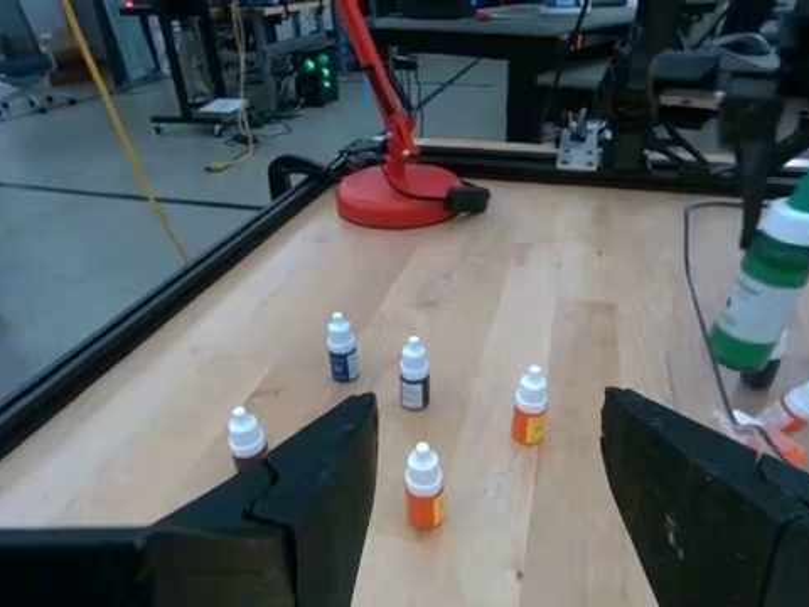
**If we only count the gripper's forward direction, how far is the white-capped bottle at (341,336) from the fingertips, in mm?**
229

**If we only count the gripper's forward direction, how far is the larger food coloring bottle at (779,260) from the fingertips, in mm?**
172

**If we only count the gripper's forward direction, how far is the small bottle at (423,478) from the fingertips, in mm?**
114

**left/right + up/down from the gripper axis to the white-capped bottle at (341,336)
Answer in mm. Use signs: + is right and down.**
-71, 82

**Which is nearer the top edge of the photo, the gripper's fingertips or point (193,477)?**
the gripper's fingertips

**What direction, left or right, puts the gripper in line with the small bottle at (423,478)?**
left

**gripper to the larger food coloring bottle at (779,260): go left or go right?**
right

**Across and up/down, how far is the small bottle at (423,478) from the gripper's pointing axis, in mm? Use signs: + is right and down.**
-15, 104

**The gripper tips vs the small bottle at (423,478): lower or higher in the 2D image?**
higher

